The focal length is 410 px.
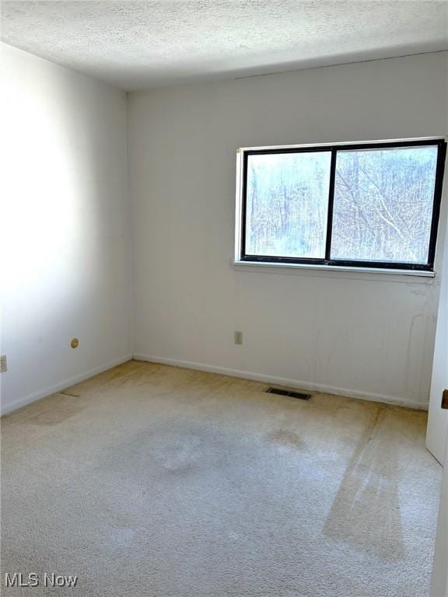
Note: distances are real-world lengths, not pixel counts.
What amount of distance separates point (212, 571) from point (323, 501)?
2.28ft

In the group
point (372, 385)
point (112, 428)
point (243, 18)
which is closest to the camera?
point (243, 18)

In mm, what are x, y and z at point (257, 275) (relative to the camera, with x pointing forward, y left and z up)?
(3557, -293, 199)

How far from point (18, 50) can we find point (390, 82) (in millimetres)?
2600

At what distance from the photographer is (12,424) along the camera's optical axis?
9.09 ft

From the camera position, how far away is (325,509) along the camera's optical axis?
200 centimetres

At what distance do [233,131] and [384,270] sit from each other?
1685mm

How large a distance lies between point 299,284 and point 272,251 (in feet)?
1.27

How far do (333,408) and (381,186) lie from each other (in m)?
1.71

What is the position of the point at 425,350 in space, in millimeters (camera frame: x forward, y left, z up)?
(3059, -1498, -385)

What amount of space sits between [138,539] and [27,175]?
8.23 ft

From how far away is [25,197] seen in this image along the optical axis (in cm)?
297

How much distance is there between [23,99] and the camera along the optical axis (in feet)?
9.49

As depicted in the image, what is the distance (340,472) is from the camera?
2314 mm

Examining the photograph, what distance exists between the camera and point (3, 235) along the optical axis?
2836 millimetres

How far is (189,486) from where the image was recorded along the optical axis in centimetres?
215

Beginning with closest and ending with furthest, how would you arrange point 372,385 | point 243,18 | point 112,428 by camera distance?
point 243,18, point 112,428, point 372,385

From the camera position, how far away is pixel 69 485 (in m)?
2.14

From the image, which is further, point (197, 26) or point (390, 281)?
point (390, 281)

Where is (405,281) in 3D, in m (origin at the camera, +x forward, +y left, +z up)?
(3.04, -1.35, 0.12)

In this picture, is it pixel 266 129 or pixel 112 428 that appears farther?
pixel 266 129

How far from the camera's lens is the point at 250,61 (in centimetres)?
301

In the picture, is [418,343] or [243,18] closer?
[243,18]
